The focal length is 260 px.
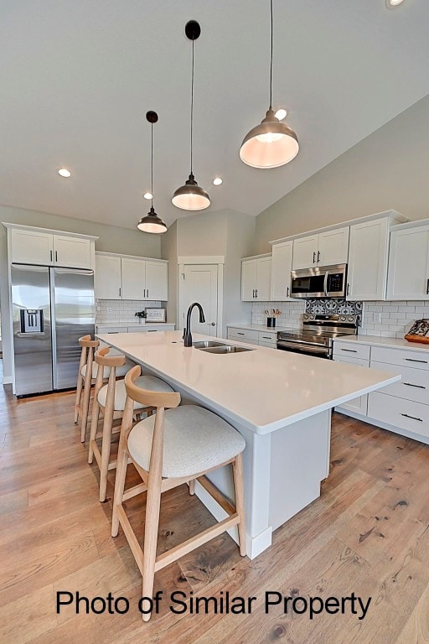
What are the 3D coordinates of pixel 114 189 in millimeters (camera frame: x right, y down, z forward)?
(-1455, -1917, 3820)

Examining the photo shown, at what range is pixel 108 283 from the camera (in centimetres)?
452

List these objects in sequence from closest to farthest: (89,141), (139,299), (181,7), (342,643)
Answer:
(342,643) < (181,7) < (89,141) < (139,299)

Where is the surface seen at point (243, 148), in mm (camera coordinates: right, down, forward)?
(170, -1019, 1549)

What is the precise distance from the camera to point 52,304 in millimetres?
3666

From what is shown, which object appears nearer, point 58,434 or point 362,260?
point 58,434

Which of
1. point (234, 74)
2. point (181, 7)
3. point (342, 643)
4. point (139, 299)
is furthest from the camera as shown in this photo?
point (139, 299)

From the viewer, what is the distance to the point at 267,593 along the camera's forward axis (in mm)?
1164

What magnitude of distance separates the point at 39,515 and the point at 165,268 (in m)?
4.14

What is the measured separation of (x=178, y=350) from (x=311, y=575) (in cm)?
150

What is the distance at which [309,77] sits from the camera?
257cm

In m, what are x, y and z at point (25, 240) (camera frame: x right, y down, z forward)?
(-2.55, -1.10, 3.55)

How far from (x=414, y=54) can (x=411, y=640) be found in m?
4.11

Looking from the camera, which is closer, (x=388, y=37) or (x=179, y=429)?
(x=179, y=429)

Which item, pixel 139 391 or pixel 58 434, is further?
pixel 58 434

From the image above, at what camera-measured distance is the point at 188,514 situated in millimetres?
1600

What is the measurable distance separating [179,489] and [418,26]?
13.5 feet

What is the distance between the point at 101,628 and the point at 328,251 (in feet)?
12.1

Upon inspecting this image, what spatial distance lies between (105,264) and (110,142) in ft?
6.26

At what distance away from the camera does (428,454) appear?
7.49ft

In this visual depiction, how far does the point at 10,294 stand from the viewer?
3.48 metres

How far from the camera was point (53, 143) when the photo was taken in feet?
9.66

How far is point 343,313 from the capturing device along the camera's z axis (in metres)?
3.61
